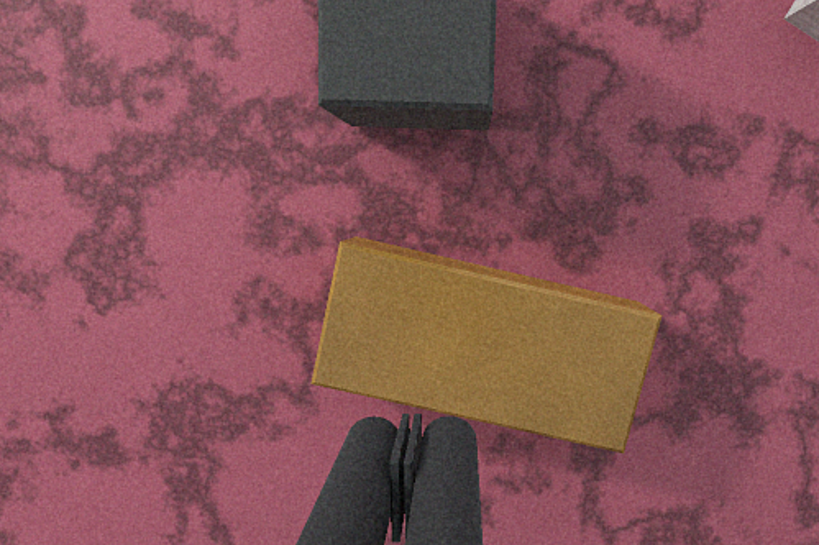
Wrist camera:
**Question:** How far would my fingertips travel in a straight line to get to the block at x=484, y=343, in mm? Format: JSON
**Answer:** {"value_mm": 51}

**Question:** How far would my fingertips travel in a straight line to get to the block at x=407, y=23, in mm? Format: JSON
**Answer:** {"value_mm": 95}

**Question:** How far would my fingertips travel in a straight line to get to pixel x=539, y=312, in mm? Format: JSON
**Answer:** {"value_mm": 59}

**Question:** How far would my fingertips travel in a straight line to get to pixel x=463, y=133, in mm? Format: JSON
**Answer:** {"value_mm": 102}

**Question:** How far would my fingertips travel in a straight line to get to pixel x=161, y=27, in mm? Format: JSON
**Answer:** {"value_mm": 149}

